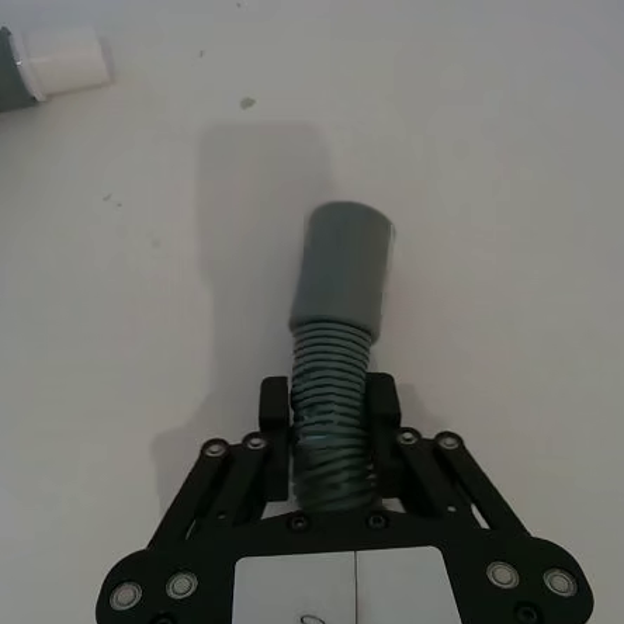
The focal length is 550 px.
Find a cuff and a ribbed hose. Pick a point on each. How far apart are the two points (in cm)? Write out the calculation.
Cuff: pixel (345, 269), depth ≈ 16.3 cm
Ribbed hose: pixel (328, 368), depth ≈ 15.8 cm
Difference across the image ≈ 3.0 cm
Depth difference = 16.3 - 15.8 = 0.5 cm
Total distance = √(difference across the image² + depth difference²) = √(3.0² + 0.5²) = 3.0 cm
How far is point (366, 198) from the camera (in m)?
0.170
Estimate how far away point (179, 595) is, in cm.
10.0
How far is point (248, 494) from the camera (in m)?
0.135
